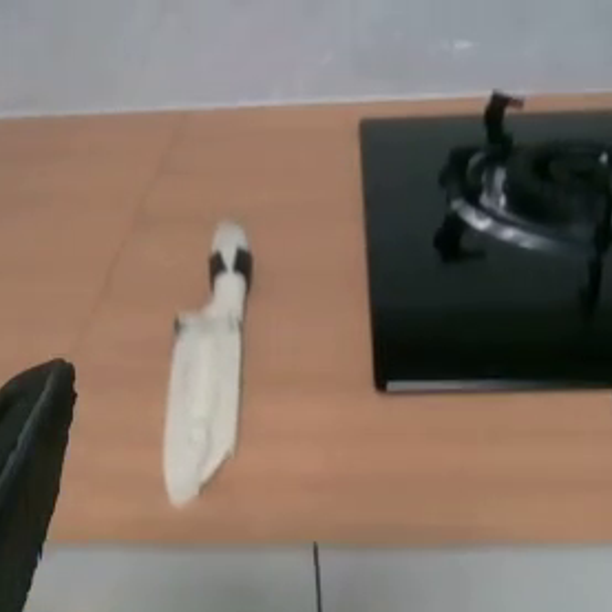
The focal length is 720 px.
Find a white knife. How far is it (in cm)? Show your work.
Location: (204, 385)
Opposite edges: (174, 360), (240, 366)
Span in pixels = √((240 − 174)² + (366 − 360)²) = 66 px
True span ≈ 4.3 cm
Distance = focal length × true span ÷ span in pixels = 720 × 4.3 ÷ 66 = 46.9 cm
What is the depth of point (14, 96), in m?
0.779
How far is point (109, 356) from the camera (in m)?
0.481
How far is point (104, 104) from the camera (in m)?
0.784
